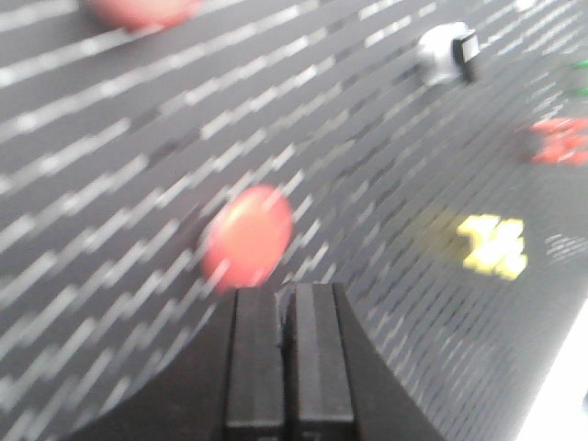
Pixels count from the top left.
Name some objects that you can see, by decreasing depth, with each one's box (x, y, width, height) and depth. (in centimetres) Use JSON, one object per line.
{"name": "white and black object", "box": [417, 22, 64, 63], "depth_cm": 30.4}
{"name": "red round object", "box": [201, 186, 91, 107], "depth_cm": 20.6}

